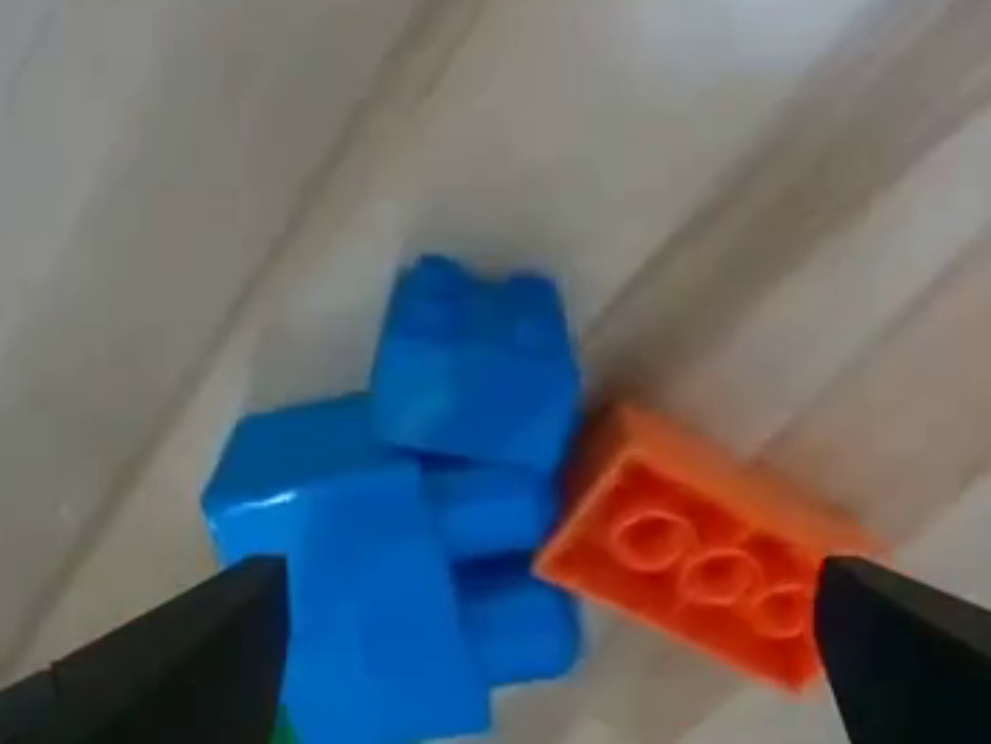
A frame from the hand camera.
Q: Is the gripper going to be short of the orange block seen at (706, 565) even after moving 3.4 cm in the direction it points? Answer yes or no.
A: Yes
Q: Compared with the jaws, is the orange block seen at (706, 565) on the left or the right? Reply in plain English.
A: The side of the gripper that the orange block seen at (706, 565) is on is the right.
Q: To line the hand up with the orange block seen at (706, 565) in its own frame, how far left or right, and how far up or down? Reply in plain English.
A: To center the orange block seen at (706, 565) on the tool axis, the gripper moves 3.3 cm right and 2.5 cm down.
